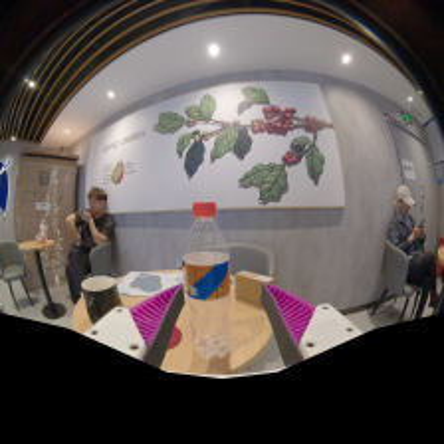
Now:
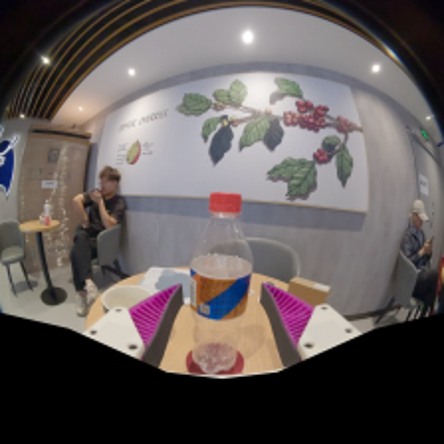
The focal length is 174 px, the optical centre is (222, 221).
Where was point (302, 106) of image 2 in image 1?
[269, 112]
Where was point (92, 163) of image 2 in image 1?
[81, 184]
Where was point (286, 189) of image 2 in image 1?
[258, 194]
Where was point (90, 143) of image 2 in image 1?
[78, 165]
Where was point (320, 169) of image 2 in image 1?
[290, 171]
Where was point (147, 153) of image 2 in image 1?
[130, 172]
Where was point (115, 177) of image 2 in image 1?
[103, 196]
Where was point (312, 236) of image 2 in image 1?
[289, 237]
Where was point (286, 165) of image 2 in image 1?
[256, 171]
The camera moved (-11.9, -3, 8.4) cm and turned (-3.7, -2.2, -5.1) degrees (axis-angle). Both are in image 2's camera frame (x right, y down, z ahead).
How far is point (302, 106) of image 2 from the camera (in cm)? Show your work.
In image 1: (269, 112)
Lens distortion: too large to triangulate
Depth by eye: about 105.8 cm
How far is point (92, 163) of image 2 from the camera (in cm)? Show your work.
In image 1: (81, 184)
Lens distortion: too large to triangulate
Depth by eye: about 192.1 cm
